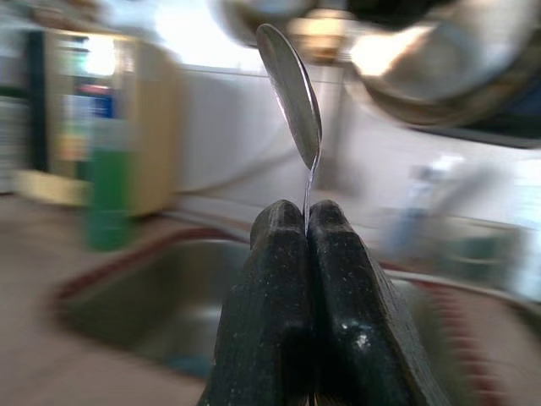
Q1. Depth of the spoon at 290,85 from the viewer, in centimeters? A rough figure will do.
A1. 12 cm.

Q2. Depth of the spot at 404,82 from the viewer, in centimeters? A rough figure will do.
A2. 49 cm.

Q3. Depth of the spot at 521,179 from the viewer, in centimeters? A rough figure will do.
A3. 48 cm.

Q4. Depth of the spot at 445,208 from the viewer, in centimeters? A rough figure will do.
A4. 56 cm.

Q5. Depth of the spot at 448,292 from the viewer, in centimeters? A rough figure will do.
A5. 46 cm.

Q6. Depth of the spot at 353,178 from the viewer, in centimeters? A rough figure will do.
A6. 59 cm.

